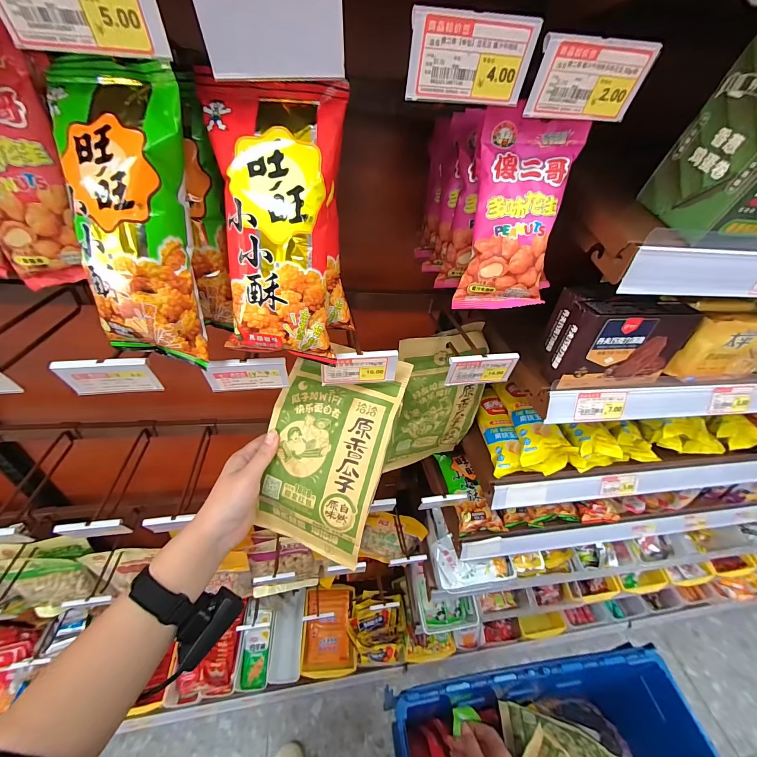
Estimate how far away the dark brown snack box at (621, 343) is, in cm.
41.3
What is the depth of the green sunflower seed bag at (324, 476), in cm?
39.8
